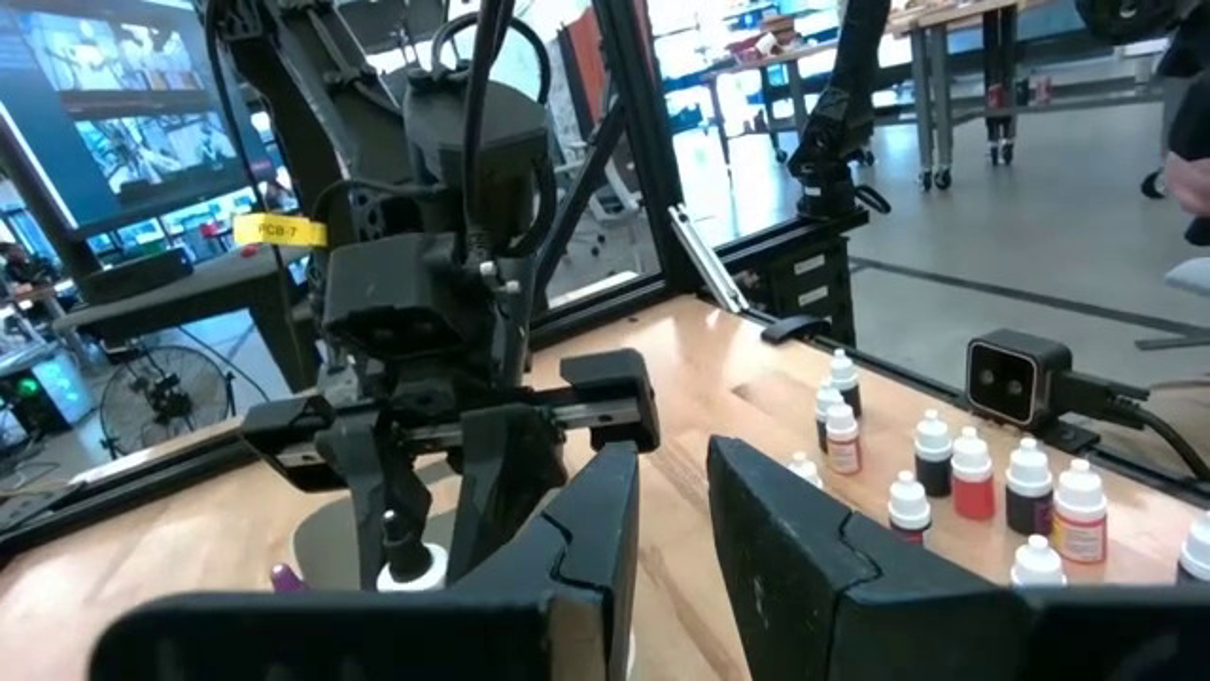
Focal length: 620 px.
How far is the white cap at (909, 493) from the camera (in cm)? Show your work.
Actual size ~ 2.7 cm
Endpoints: (909, 471), (909, 528)
Apparent size = 528 - 471 = 57 px
Depth = focal length * actual size / apparent size = 620 * 2.7 / 57 = 29.4 cm
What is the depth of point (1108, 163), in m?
3.39
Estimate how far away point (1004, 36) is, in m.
3.58
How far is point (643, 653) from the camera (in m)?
0.29
